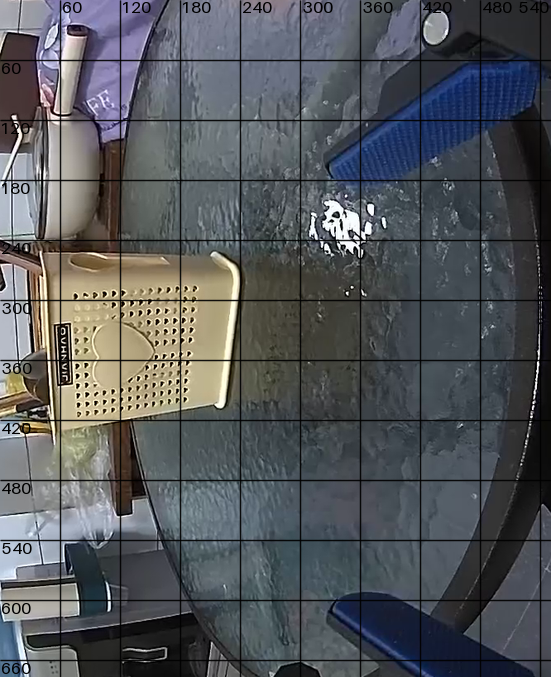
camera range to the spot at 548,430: 0.185 metres
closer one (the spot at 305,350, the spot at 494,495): the spot at 494,495
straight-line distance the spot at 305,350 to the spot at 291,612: 0.208 metres
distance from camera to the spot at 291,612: 0.363 metres
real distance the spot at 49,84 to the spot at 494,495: 1.021 metres
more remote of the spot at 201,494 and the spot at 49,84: the spot at 49,84
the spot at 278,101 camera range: 0.339 metres
